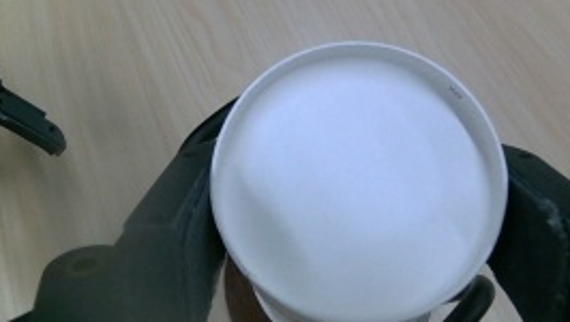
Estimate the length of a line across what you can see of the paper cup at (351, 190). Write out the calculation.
True span ≈ 5.2 cm
Opposite edges: (239, 263), (481, 107)
Span in pixels = √((481 - 239)² + (263 - 107)²) = 288 px
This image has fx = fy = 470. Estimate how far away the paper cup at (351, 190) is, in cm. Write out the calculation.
Depth = focal length × true span / span in pixels = 470 × 5.2 / 288 = 8.5 cm
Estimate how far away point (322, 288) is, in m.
0.077
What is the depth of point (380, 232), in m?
0.081
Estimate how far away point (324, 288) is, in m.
0.077
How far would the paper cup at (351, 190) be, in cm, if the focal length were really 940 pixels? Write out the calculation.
Depth = focal length × true span / span in pixels = 940 × 5.2 / 288 = 17.0 cm
